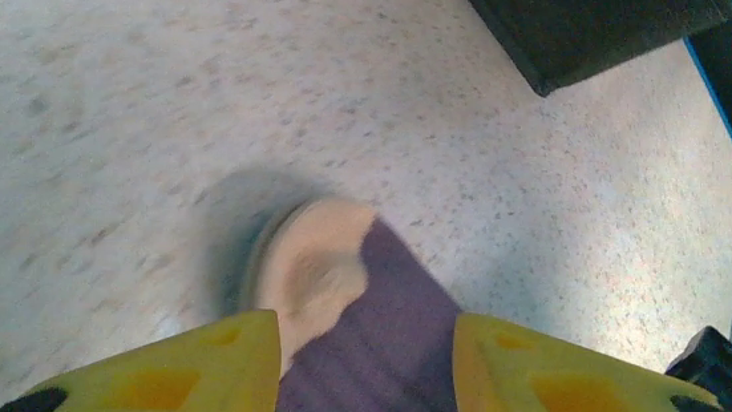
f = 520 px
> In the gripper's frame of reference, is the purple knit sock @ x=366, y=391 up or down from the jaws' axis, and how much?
8 cm down.
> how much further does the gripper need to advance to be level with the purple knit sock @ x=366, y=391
5 cm.
